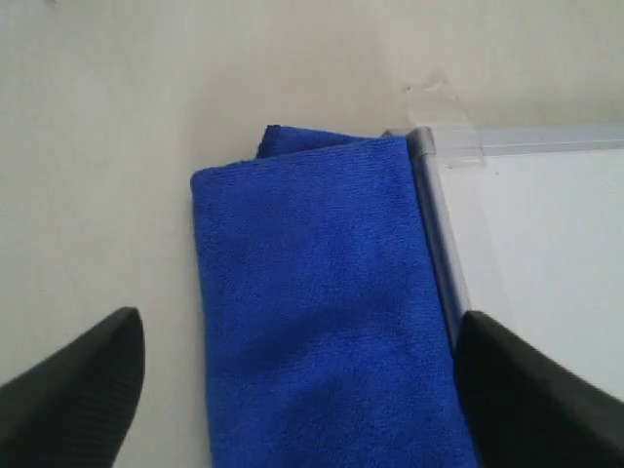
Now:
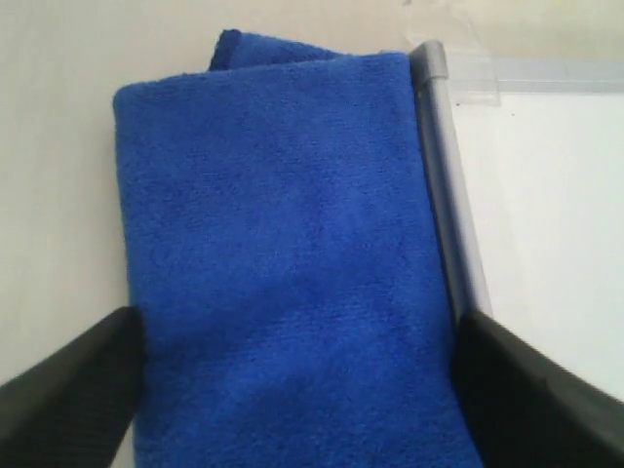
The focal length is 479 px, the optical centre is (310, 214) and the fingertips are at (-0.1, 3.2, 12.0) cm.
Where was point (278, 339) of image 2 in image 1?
[315, 353]
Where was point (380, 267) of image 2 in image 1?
[390, 299]
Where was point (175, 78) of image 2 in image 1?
[235, 165]
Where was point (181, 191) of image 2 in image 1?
[242, 245]
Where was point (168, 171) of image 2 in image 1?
[232, 231]
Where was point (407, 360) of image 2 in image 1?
[413, 369]
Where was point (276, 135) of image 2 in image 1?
[309, 202]
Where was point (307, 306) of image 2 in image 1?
[336, 329]
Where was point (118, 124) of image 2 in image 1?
[195, 197]
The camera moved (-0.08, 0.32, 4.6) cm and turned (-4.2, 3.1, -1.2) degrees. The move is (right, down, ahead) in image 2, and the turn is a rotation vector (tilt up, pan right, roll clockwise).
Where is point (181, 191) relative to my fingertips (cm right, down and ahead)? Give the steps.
In image 1: (242, 245)
Lens distortion: small
Without the rotation = (242, 245) rotated by (4.2, -3.1, 1.2) degrees = (215, 208)
Parallax in x = 215 - 181 = 34 px
Pixels from centre = 215 - 310 = -95 px
Depth = (focal length * move right - pixels from centre * move ahead) / parallax = (479 * (-0.08) - (-95) * 4.6) / 34 = (-38.32 - (-437)) / 34 = 398.68 / 34 = 11.7 cm
Right of the camera = (x - centre x) * depth / focal length = (181 - 310) * 11.7 / 479 = -3.2 cm
Down from the camera = (y - centre y) * depth / focal length = (191 - 214) * 11.7 / 479 = -0.6 cm
Offset = (right, down, depth) - fingertips = (-3.2, -0.6, 11.7) - (-0.1, 3.2, 12.0) = (-3.1, -3.8, -0.3) cm
Between the fingers? no
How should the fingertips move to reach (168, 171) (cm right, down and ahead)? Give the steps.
In image 1: (232, 231)
Lens distortion: small
Without the rotation = (232, 231) rotated by (4.2, -3.1, 1.2) degrees = (205, 194)
Parallax in x = 205 - 168 = 37 px
Pixels from centre = 205 - 310 = -105 px
Depth = (focal length * move right - pixels from centre * move ahead) / parallax = (479 * (-0.08) - (-105) * 4.6) / 37 = (-38.32 - (-483)) / 37 = 444.68 / 37 = 12.0 cm
Right of the camera = (x - centre x) * depth / focal length = (168 - 310) * 12.0 / 479 = -3.6 cm
Down from the camera = (y - centre y) * depth / focal length = (171 - 214) * 12.0 / 479 = -1.1 cm
Offset = (right, down, depth) - fingertips = (-3.6, -1.1, 12.0) - (-0.1, 3.2, 12.0) = (-3.5, -4.3, 0.0) cm
Between the fingers? no
